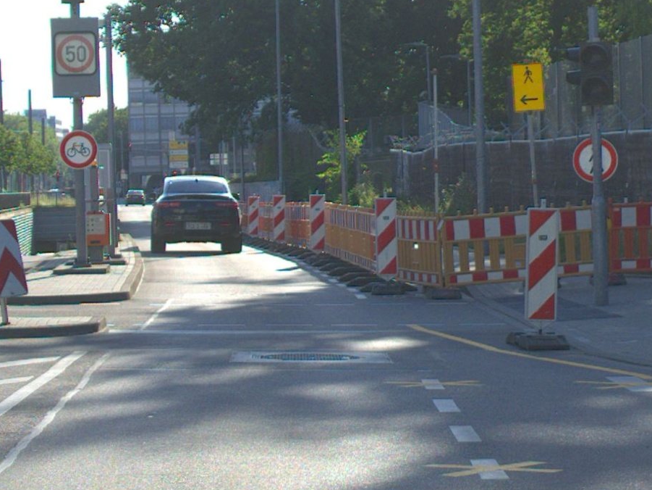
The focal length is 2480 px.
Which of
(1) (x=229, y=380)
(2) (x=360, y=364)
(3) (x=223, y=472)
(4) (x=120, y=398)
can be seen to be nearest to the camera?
(3) (x=223, y=472)

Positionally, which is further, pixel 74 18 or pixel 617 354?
pixel 74 18

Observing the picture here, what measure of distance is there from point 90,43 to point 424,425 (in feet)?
76.0

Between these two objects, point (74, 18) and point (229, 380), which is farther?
point (74, 18)

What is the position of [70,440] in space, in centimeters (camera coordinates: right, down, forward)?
(-154, 117, 1506)

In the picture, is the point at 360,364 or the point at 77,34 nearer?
the point at 360,364

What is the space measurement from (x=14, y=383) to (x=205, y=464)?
5908 millimetres

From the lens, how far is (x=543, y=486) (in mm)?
12257

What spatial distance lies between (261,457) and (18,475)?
1486 millimetres

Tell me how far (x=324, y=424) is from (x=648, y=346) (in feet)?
25.1

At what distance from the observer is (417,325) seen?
27.2 meters

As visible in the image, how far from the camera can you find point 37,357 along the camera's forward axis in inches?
864

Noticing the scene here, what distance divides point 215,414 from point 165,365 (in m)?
4.41

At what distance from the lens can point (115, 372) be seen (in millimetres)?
20184

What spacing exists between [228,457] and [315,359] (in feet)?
26.7

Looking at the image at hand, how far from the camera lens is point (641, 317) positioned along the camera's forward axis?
2713 cm

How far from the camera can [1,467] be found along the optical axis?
44.0ft

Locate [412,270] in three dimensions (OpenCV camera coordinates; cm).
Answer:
(117, 34, 3339)

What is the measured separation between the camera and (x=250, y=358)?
21.8 m

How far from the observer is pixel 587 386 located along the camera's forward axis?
1891 centimetres

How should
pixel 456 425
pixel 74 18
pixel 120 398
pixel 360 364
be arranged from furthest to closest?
1. pixel 74 18
2. pixel 360 364
3. pixel 120 398
4. pixel 456 425

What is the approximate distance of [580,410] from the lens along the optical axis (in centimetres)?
1668

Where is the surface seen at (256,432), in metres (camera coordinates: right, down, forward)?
(-0.43, 1.16, 15.46)
